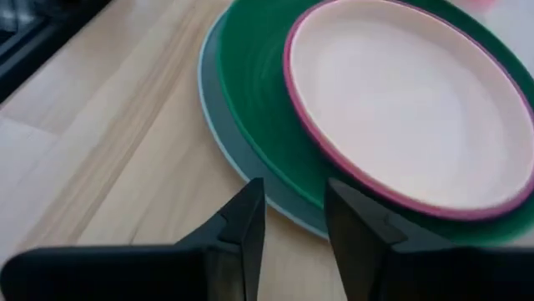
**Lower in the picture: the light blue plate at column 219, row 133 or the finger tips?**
The finger tips are lower in the picture.

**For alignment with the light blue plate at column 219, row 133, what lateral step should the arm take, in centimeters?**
3.9cm left.

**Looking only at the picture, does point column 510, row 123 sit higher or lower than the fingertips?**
In the picture, point column 510, row 123 appears higher than the fingertips.

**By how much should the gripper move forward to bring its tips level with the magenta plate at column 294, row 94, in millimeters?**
About 67mm along the axis.

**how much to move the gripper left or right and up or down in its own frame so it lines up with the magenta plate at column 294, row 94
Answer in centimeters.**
Move 0.6cm right and 3.0cm up.

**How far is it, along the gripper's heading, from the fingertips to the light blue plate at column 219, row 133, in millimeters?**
Around 58mm to go.

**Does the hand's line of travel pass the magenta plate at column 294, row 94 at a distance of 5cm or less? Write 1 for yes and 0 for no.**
1

